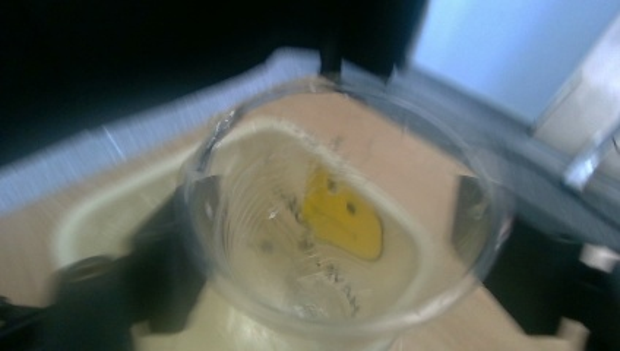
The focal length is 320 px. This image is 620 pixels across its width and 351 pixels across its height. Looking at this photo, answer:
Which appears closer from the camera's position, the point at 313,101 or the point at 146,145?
the point at 146,145

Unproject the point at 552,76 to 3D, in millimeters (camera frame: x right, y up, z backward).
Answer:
(1137, 461, -1478)

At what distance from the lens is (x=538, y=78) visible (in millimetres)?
1517

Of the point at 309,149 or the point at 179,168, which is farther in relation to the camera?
the point at 179,168

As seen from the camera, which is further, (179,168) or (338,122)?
(338,122)

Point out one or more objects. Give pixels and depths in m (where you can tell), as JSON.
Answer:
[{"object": "clear plastic cup", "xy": [344, 220]}, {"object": "tub", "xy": [89, 225], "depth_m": 0.338}]

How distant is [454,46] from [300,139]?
178.4 centimetres

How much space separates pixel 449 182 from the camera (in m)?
0.423

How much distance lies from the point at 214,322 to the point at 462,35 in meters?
1.829

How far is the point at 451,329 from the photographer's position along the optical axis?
0.290m

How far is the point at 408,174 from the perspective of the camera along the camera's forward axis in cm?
42.8

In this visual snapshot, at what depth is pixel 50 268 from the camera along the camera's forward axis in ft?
0.990

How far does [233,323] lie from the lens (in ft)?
0.908

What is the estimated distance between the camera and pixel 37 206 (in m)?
0.350

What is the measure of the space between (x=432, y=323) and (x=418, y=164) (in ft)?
0.717

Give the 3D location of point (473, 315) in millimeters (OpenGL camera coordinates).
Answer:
(156, -134, -301)

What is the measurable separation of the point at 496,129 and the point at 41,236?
1.995 metres

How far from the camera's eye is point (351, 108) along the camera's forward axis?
53.0cm
